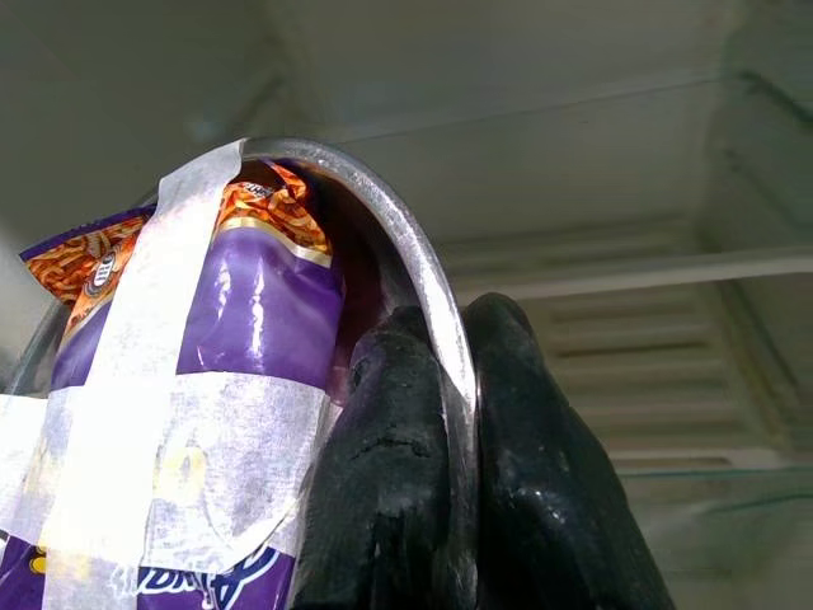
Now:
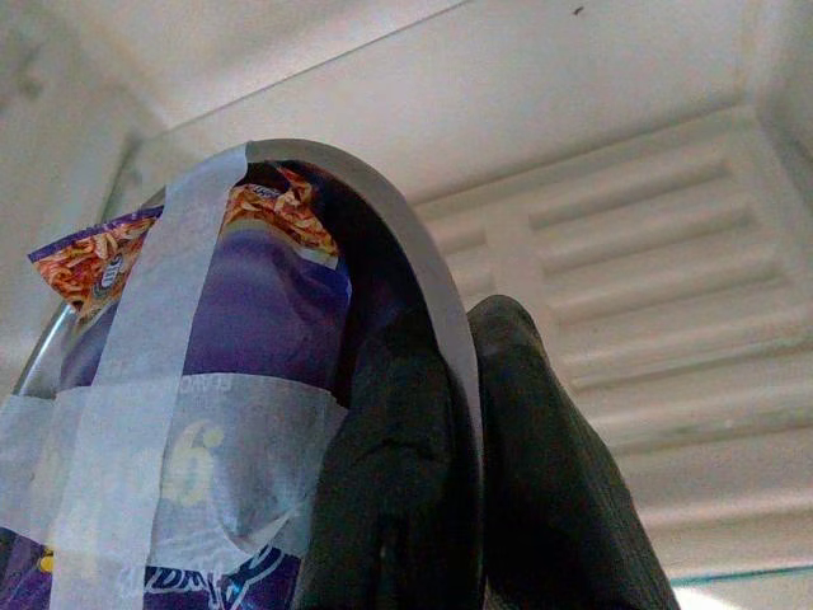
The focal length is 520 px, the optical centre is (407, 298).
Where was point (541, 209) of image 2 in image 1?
[557, 247]
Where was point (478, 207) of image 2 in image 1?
[515, 241]
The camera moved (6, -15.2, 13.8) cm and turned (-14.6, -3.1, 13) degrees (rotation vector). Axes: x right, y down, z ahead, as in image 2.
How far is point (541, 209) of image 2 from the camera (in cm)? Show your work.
Same point in image 1: (557, 247)
Lens distortion: small
Corrected for the turn = (557, 247) rotated by (14.6, 3.1, -13) degrees = (567, 66)
Shift in y = 66 − 209 = -143 px
Pixels from centre = 66 − 298 = -232 px
Depth = (focal length × move down − pixels from centre × move ahead) ÷ shift = (520 × (-15.2) − (-232) × 13.8) ÷ (-143) = (-7904 − (-3201.6)) ÷ (-143) = -4702.4 ÷ (-143) = 32.9 cm
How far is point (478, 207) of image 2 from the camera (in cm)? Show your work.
Same point in image 1: (515, 241)
Lens distortion: small
Corrected for the turn = (515, 241) rotated by (14.6, 3.1, -13) degrees = (520, 70)
Shift in y = 70 − 207 = -137 px
Pixels from centre = 70 − 298 = -228 px
Depth = (focal length × move down − pixels from centre × move ahead) ÷ shift = (520 × (-15.2) − (-228) × 13.8) ÷ (-137) = (-7904 − (-3146.4)) ÷ (-137) = -4757.6 ÷ (-137) = 34.7 cm
